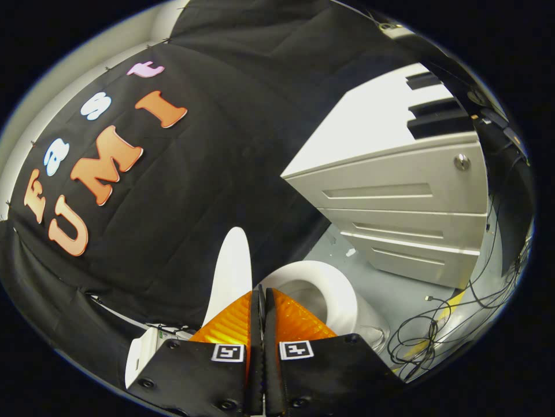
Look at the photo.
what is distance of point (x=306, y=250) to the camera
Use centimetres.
The estimated depth of point (x=306, y=250) from the camera is 123.0 cm.
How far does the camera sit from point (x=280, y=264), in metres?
Looking through the camera, point (x=280, y=264) is about 1.176 m away.
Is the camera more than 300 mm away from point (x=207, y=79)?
Yes
